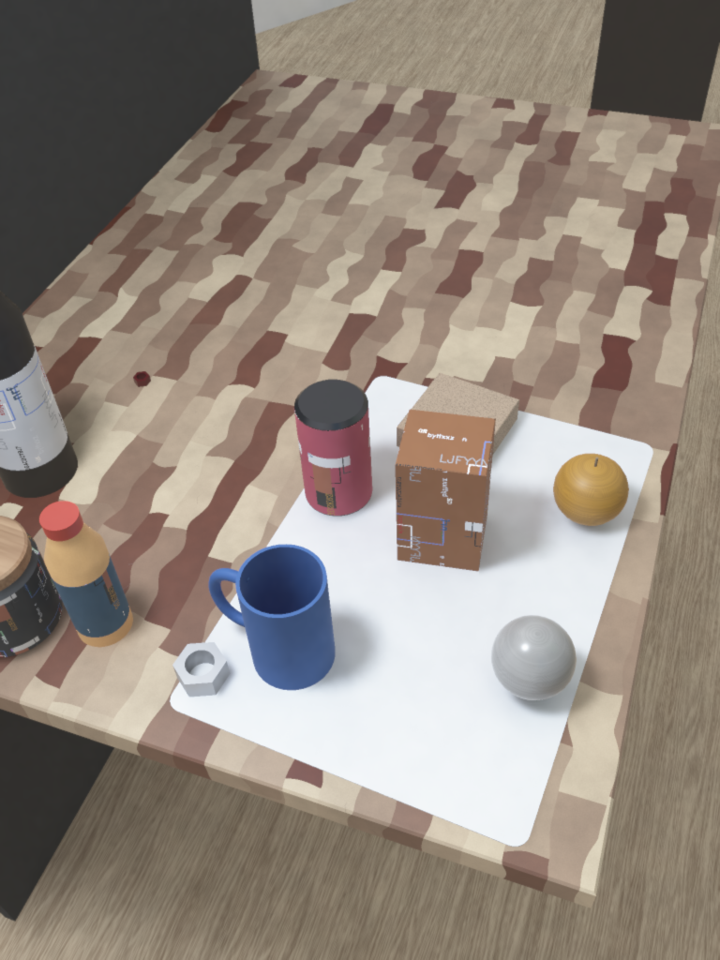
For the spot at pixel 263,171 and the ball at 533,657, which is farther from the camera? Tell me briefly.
I think the spot at pixel 263,171.
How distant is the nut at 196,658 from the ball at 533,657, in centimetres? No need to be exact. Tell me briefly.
Close to 28 centimeters.
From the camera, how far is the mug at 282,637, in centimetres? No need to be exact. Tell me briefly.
Maybe 71 centimeters.
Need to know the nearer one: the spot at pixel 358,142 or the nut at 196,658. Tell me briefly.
I'd say the nut at 196,658.
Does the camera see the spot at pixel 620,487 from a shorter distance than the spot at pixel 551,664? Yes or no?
no
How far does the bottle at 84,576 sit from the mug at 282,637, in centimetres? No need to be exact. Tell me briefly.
Roughly 17 centimeters in a straight line.
